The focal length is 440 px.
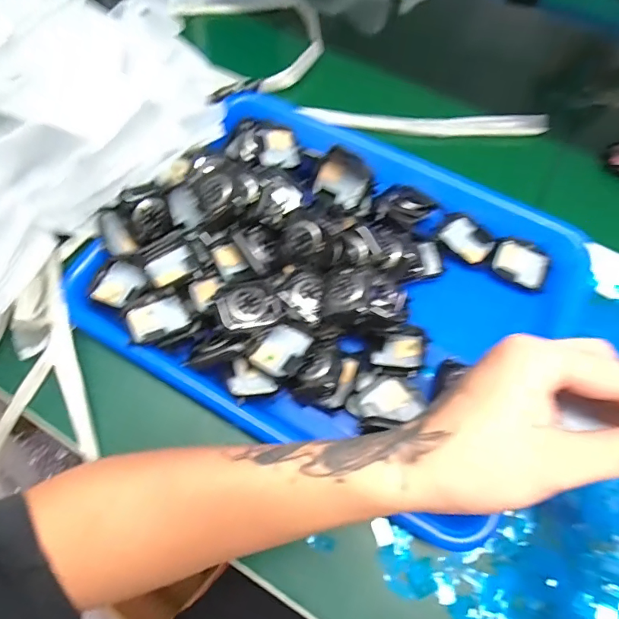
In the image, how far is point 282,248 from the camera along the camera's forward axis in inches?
12.83

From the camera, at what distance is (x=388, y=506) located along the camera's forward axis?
8.04 inches

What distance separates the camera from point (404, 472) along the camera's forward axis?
199 mm

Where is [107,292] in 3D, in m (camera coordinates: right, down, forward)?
(-0.150, -0.013, 0.326)

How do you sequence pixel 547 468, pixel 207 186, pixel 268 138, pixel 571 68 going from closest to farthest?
1. pixel 547 468
2. pixel 207 186
3. pixel 268 138
4. pixel 571 68

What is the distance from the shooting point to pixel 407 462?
0.201 m

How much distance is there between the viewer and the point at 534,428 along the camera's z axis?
0.612ft

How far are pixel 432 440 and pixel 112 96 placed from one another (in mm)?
290

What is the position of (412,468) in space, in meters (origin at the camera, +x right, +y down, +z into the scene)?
(0.047, 0.072, 0.198)

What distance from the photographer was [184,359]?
0.989 feet

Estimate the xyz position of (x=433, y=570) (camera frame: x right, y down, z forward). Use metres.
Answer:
(0.077, 0.161, 0.270)

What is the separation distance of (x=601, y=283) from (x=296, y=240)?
0.244m

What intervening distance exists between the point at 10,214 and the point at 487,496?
0.319 m

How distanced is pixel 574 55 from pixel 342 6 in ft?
1.613

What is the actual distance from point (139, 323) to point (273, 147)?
18.3cm

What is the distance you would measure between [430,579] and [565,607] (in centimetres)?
8.1

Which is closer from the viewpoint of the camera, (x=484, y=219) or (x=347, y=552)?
(x=347, y=552)

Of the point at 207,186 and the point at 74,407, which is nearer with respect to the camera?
the point at 74,407

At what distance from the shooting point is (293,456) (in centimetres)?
21.8

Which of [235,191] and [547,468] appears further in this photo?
[235,191]

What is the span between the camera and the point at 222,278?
1.016ft

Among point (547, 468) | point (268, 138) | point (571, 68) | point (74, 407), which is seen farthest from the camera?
point (571, 68)

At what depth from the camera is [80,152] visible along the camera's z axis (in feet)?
0.968
